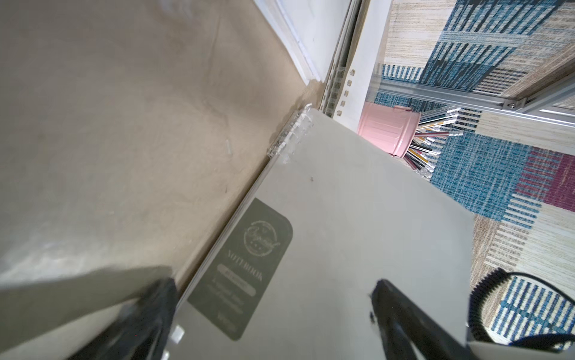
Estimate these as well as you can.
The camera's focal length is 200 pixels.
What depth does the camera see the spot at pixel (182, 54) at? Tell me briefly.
The camera is 66 millimetres from the spot at pixel (182, 54).
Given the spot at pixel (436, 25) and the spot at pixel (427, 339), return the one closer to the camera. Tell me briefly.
The spot at pixel (427, 339), it seems.
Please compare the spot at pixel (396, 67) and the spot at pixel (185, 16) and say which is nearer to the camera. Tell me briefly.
The spot at pixel (185, 16) is closer.
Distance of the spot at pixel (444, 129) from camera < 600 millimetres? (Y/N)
Y
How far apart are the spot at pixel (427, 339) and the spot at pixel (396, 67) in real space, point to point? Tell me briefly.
Around 736 millimetres, point to point.
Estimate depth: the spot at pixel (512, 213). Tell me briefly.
Maybe 569 millimetres.
